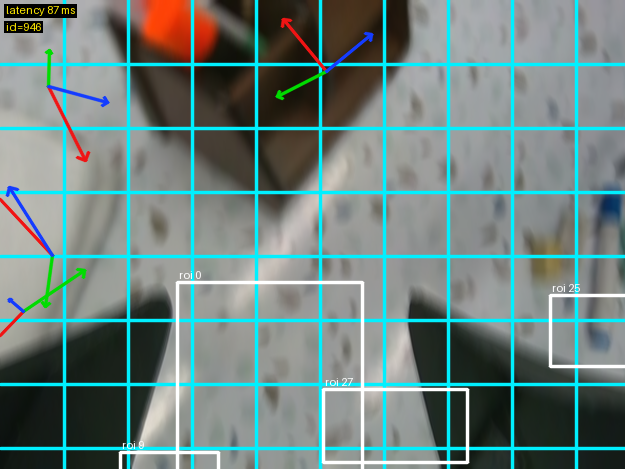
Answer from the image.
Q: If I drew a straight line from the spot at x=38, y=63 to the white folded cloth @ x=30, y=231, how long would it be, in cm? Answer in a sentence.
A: The distance from the spot at x=38, y=63 to the white folded cloth @ x=30, y=231 is 17.0 cm.
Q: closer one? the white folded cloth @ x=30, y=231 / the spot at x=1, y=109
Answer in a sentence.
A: Of the white folded cloth @ x=30, y=231 and the spot at x=1, y=109, the camera is closer to the white folded cloth @ x=30, y=231.
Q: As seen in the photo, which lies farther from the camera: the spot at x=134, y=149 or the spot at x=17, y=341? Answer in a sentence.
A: Comparing how far the spot at x=134, y=149 and the spot at x=17, y=341 are from the camera, the farther is the spot at x=134, y=149.
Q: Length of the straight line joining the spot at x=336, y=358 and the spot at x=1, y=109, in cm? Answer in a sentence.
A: The spot at x=1, y=109 lies at a distance from the spot at x=336, y=358 of about 35.5 cm.
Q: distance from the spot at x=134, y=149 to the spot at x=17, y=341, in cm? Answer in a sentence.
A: From the spot at x=134, y=149 to the spot at x=17, y=341 it is 17.3 cm.
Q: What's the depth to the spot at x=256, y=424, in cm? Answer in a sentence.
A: Looking through the camera, the spot at x=256, y=424 is about 31.3 cm away.
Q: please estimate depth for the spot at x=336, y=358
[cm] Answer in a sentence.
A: The image puts the spot at x=336, y=358 at a depth of 33.0 cm.
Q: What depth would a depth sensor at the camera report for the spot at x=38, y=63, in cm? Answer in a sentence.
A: The spot at x=38, y=63 appears at a camera distance of 36.0 cm.
